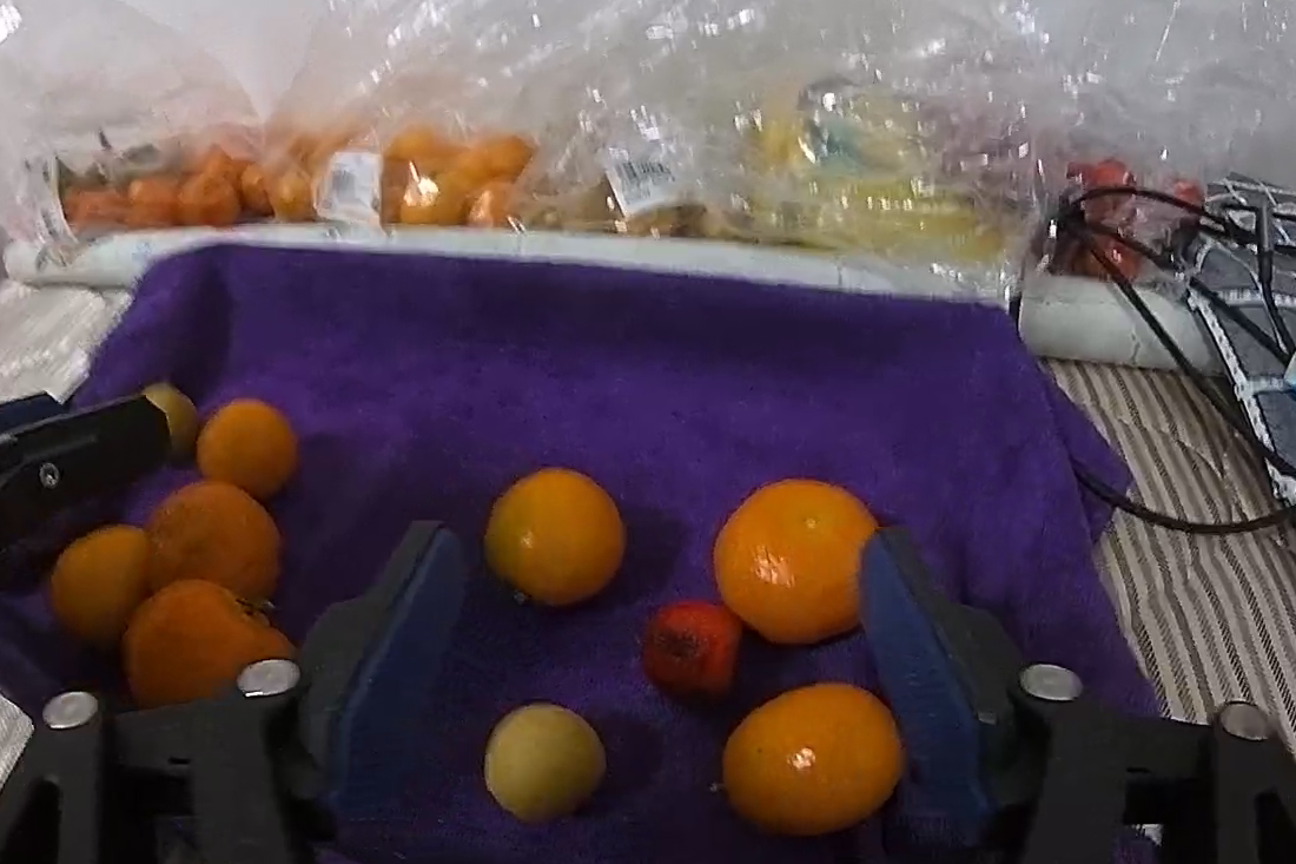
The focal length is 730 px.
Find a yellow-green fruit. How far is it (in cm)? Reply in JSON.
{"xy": [543, 762], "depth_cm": 12.8}
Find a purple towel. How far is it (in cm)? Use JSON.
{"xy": [425, 383], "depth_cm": 25.3}
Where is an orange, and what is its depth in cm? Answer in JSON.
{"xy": [786, 559], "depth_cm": 15.8}
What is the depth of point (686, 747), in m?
0.15
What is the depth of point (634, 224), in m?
0.30
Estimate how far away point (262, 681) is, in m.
0.07
